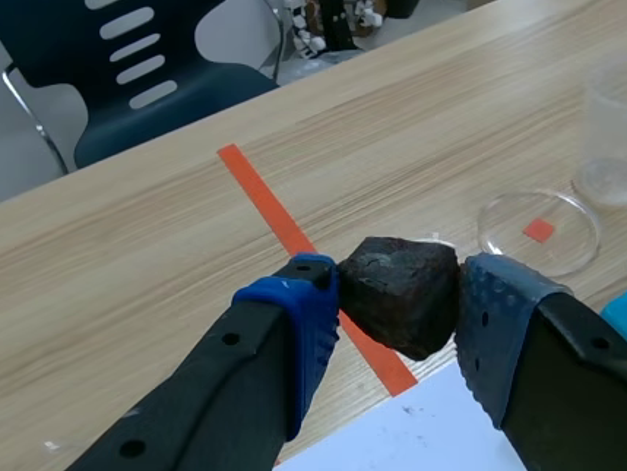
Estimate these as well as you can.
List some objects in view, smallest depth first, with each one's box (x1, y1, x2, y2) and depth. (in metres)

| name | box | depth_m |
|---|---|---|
| orange tape strip | [218, 145, 417, 396] | 0.381 |
| clear petri dish | [478, 190, 601, 278] | 0.445 |

